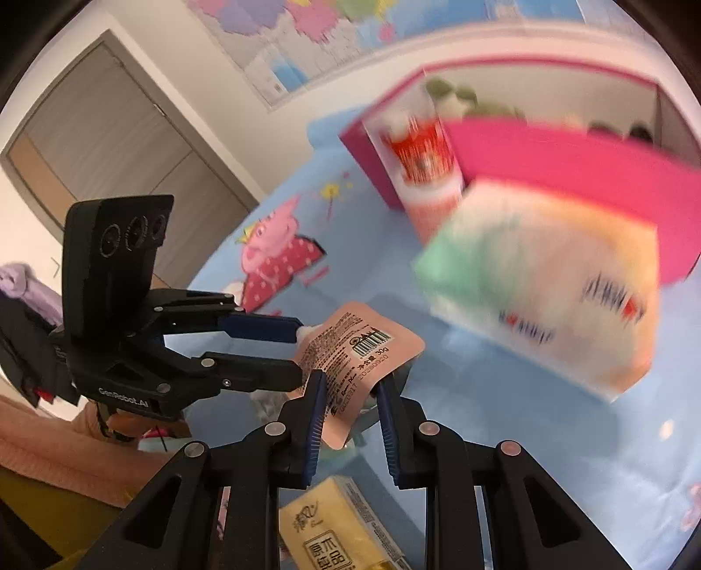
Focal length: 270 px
Query: What distance separates the surface at (x=298, y=133) from the point @ (x=362, y=349), in centimetres?
Result: Around 72.1 centimetres
Query: The point @ (x=362, y=349) — depth, in centimetres?
Result: Around 12.1 centimetres
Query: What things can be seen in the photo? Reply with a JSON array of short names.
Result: ["black grippers", "pink package with a barcode", "blue cartoon tablecloth", "pink open box", "white and red container", "pastel tissue pack", "yellow packet", "map on the wall", "door"]
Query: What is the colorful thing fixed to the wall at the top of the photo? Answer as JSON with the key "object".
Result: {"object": "map"}
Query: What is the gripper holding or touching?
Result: A pink package with a barcode
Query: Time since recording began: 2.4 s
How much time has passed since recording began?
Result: 2.4 seconds have passed since recording began.
